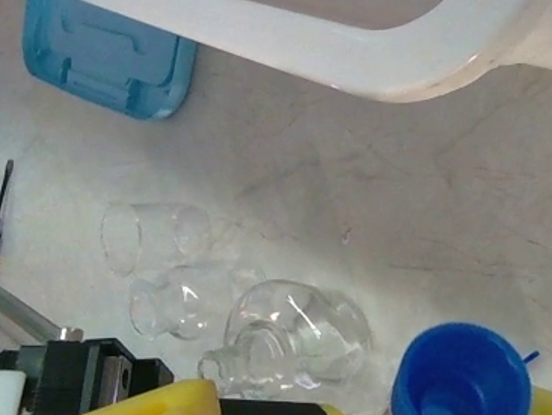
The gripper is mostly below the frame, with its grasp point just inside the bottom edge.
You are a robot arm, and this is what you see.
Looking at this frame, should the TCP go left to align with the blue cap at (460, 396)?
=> No.
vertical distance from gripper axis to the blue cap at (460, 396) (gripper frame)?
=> Should be 1.8 centimetres up.
